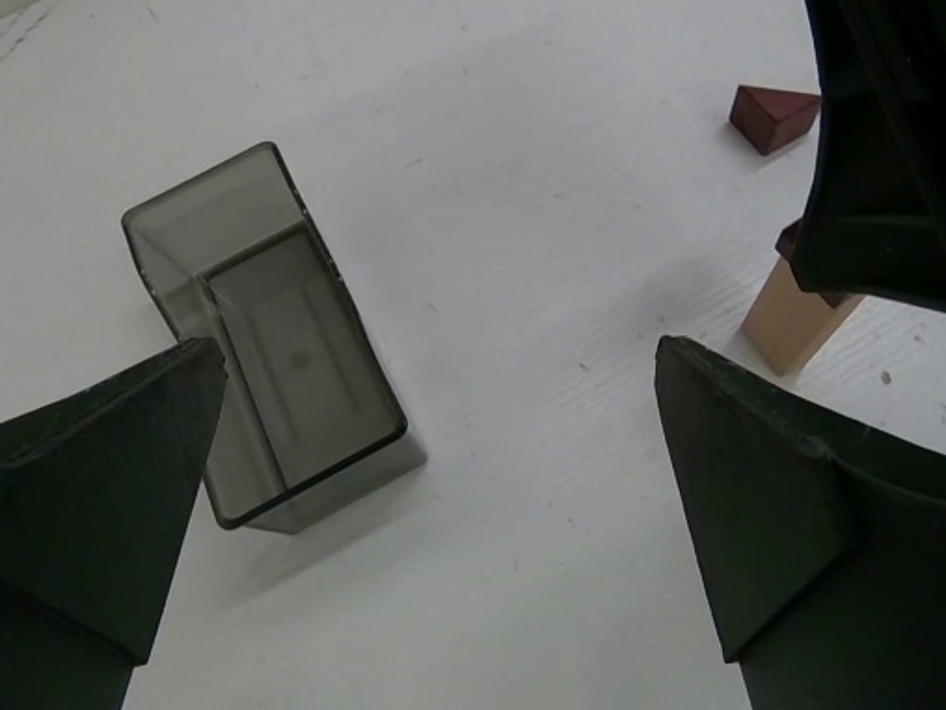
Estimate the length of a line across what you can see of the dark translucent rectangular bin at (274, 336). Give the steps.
Physical span ≈ 16.3 cm
Edge pixels: (180, 184), (331, 510)
Apparent span = √((331 - 180)² + (510 - 184)²) = 359 px
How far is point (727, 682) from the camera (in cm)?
27.7
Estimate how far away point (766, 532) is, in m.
0.097
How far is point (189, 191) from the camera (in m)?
0.338
